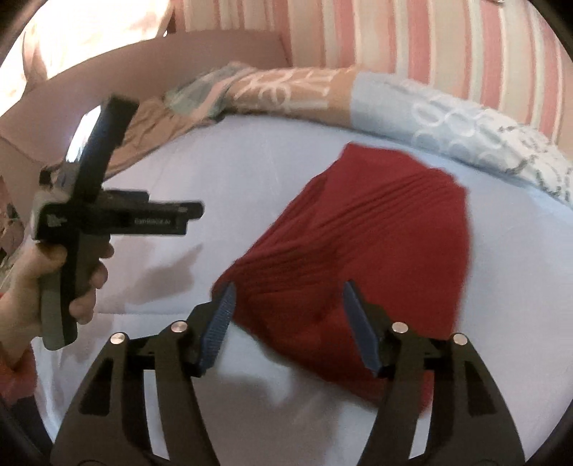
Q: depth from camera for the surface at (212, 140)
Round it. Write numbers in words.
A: Twenty-five inches
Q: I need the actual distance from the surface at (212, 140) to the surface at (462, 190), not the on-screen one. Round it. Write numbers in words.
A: Twenty-six inches
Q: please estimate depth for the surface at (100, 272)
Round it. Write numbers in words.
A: Five inches
